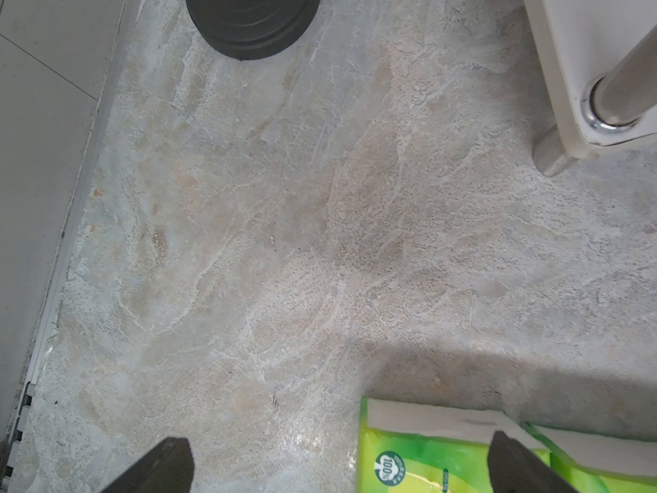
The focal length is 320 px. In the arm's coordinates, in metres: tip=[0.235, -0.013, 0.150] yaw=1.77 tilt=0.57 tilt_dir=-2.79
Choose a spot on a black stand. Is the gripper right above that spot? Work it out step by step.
Black stand: pixel (252, 1)
Going straight down, the gripper lands at: (361, 356)
Gap right in the picture ≈ -0.080 m
Gap up in the picture ≈ 0.251 m
Picture right, in the arm's axes = (cos(yaw), sin(yaw)) = (cos(1.77), sin(1.77)) = (-0.198, 0.980)
Picture up, in the arm's axes = (-sin(yaw), cos(yaw)) = (-0.980, -0.198)
Move = gap right × picture right + gap up × picture up = -0.080 × (-0.198, 0.980) + 0.251 × (-0.980, -0.198) = (-0.230, -0.128) m
Goal = tip + move = (0.235, -0.013) + (-0.230, -0.128) = (0.005, -0.141) m
Length of the move = √((-0.230)² + (-0.128)²) = 0.263 m
Lined up (within 0.02 m)? 0.263 ≥ 0.02, so no
